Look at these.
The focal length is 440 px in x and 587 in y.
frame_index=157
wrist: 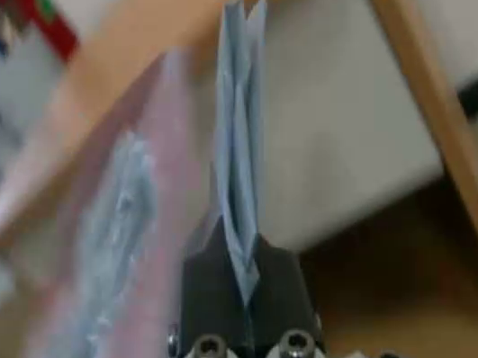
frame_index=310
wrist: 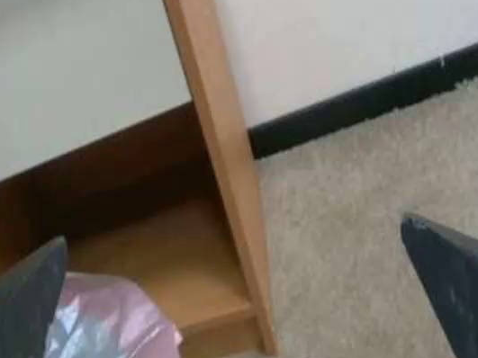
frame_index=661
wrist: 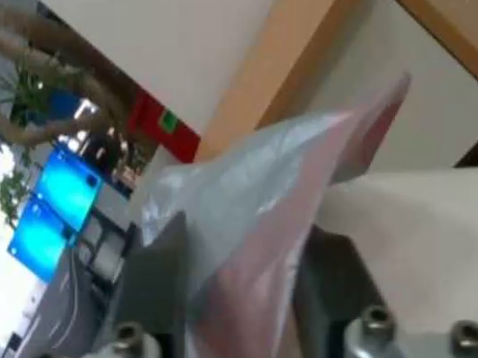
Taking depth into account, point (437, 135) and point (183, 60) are 49 centimetres apart.
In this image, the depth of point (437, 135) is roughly 42 centimetres.
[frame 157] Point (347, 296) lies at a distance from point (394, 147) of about 32 centimetres.
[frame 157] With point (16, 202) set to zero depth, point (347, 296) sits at 19 centimetres.
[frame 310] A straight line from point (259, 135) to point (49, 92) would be 49 centimetres long.
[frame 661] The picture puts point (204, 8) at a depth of 75 centimetres.
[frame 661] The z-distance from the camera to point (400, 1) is 36 centimetres.
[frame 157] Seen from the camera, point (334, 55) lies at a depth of 27 centimetres.
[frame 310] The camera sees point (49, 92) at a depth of 40 centimetres.
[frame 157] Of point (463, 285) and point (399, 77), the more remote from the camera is point (463, 285).
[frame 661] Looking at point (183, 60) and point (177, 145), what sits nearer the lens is point (183, 60).
